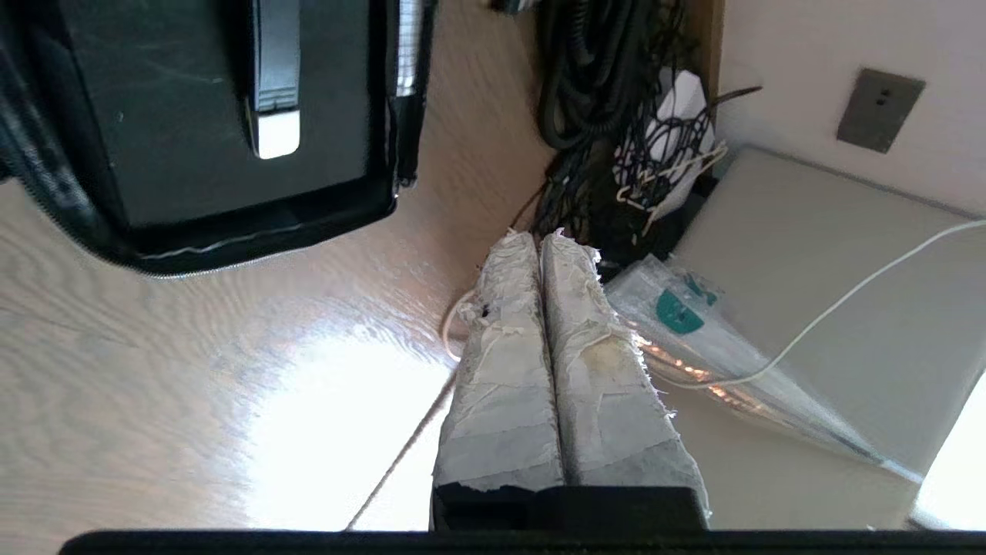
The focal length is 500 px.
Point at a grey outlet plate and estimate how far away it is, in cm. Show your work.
Position in the image: (884, 93)
Edges: (865, 147), (894, 74)
Size in pixels = √((894 - 865)² + (147 - 74)²) = 79 px
Real size ≈ 13.9 cm
Distance = focal length × real size / size in pixels = 500 × 13.9 / 79 = 88.0 cm
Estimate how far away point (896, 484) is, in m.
0.78
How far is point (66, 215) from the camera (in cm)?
21.6
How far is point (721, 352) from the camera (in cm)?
79.0
